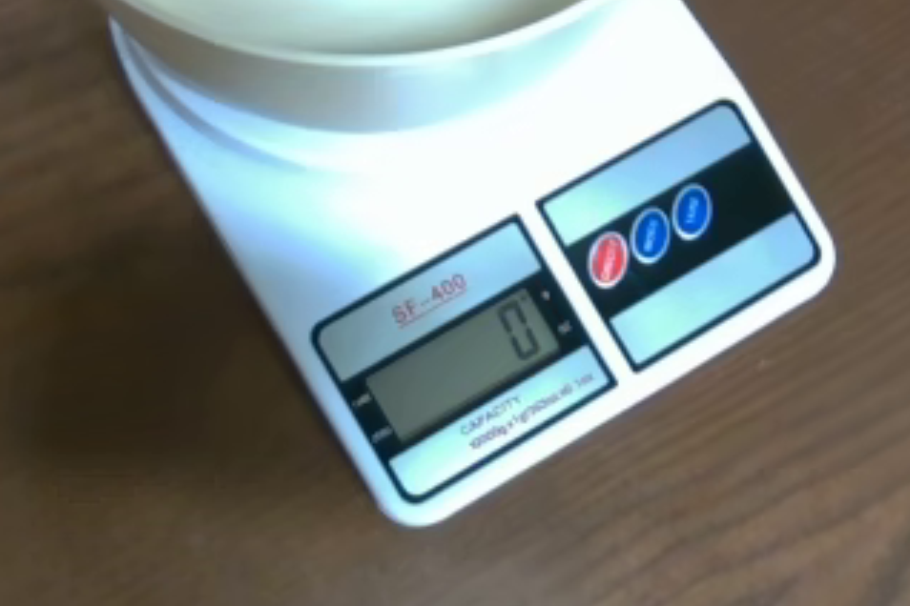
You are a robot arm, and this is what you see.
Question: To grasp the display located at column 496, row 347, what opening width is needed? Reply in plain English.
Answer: It measures about 19 mm.

